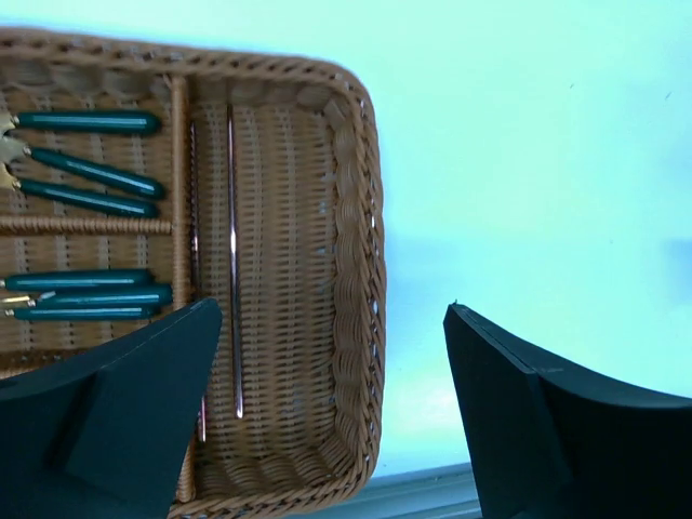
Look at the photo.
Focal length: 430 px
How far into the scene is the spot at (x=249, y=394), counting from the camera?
312 millimetres
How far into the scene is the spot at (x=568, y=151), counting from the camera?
391 millimetres
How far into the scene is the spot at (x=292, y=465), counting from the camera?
303 millimetres
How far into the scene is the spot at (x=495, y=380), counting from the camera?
100 millimetres
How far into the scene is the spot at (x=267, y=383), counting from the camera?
316 millimetres
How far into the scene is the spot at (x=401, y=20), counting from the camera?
343 millimetres
